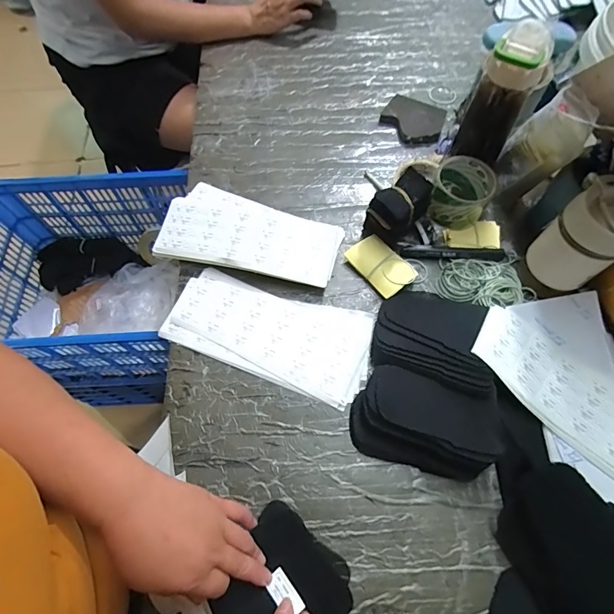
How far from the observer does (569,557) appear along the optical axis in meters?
0.401

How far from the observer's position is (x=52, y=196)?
0.910 meters

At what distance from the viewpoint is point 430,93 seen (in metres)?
0.722

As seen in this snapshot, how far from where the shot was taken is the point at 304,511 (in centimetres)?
43.5

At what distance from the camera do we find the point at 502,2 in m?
0.817

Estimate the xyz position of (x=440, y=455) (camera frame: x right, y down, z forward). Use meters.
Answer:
(0.148, 0.165, 0.427)

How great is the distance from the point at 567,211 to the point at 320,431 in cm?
39.3

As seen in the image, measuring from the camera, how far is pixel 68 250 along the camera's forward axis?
3.403ft

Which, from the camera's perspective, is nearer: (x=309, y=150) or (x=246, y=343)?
(x=246, y=343)

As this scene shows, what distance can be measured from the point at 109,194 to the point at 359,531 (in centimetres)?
88.5

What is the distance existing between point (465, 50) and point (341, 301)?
61.2 cm

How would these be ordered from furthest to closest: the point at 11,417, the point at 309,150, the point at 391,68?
the point at 391,68
the point at 309,150
the point at 11,417

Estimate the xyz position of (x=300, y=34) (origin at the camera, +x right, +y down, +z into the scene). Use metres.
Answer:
(-0.013, -0.567, 0.800)

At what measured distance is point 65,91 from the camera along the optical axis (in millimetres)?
1725

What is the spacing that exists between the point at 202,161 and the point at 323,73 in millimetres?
312

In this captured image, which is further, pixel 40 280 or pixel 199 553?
pixel 40 280

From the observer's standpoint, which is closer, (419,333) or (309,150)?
(419,333)

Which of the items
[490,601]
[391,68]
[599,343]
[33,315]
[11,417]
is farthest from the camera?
[33,315]

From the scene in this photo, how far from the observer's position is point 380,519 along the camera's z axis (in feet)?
1.418

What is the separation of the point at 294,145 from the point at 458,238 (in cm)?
32.2

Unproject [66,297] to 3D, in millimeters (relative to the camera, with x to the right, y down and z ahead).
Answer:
(-658, -26, 1053)

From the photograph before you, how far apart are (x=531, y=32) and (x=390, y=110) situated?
264mm

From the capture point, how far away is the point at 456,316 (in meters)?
0.507
